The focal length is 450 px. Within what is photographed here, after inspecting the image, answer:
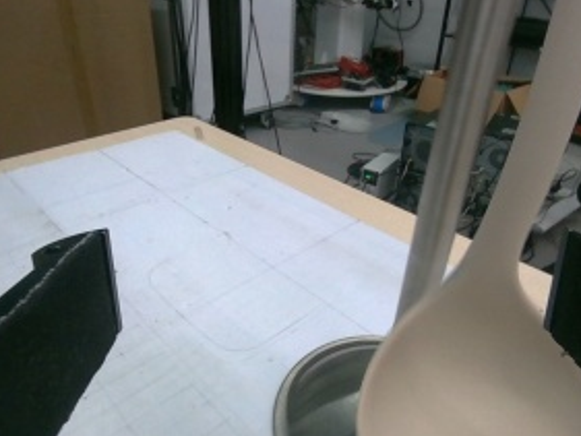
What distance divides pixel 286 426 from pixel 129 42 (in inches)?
79.70

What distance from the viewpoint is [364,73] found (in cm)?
316.5

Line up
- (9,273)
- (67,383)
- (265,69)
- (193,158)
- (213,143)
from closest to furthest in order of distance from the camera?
(67,383), (9,273), (193,158), (213,143), (265,69)

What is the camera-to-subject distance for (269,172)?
62.3 cm

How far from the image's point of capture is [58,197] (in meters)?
0.54

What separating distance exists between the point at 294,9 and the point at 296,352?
2.70 m

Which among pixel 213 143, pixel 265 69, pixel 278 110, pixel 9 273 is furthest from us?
pixel 278 110

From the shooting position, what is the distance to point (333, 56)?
125.48 inches

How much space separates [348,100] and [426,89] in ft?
2.40

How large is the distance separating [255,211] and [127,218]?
144mm

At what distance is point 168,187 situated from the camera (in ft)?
1.88

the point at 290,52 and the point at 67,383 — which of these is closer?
the point at 67,383

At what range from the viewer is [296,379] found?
0.31 metres

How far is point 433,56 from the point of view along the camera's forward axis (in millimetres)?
3212

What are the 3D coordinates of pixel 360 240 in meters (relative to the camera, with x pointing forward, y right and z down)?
(0.474, 0.074, 0.024)

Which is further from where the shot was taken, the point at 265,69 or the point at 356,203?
the point at 265,69

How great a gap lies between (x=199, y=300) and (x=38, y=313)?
0.33 metres

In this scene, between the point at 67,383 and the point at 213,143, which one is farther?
the point at 213,143

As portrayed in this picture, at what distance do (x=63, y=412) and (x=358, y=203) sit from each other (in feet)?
1.61

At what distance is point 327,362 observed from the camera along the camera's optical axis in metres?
0.33

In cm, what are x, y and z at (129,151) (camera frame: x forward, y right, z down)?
(66.8, -24.1, -9.9)

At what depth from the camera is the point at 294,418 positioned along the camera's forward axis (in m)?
0.29

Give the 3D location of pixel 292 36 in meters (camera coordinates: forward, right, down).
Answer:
(2.749, 0.012, -1.106)
